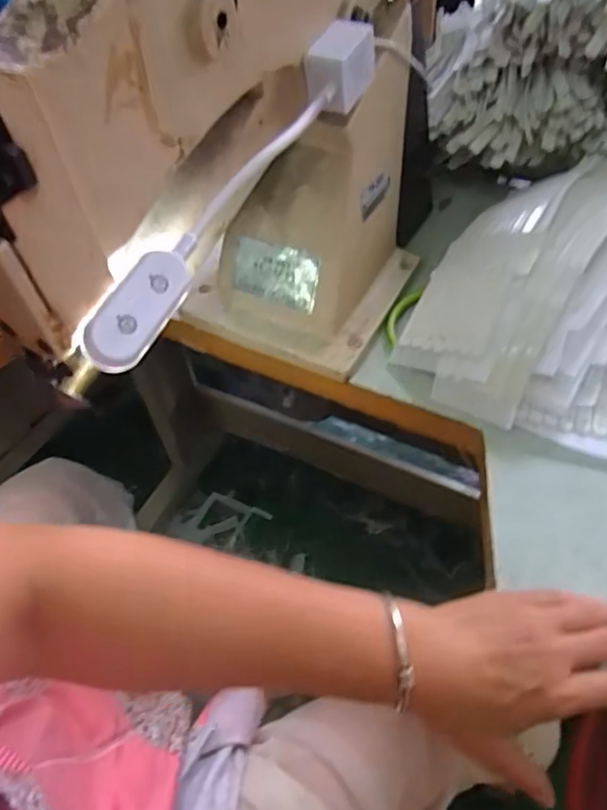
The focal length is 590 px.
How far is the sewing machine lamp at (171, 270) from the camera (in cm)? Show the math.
Endpoints: (371, 28), (94, 367)
True size ≈ 27.9 cm
Apparent size = √((371 − 94)² + (367 − 28)²) = 438 px
Distance = focal length × true size / apparent size = 590 × 27.9 / 438 = 37.6 cm
